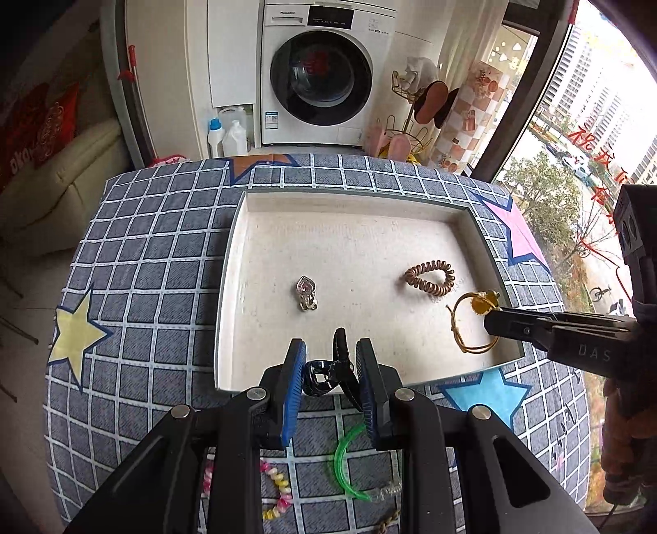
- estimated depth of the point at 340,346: 5.2 in.
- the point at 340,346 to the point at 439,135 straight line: 43.1 in.
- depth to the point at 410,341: 8.9 in.
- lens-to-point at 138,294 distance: 8.4 in.
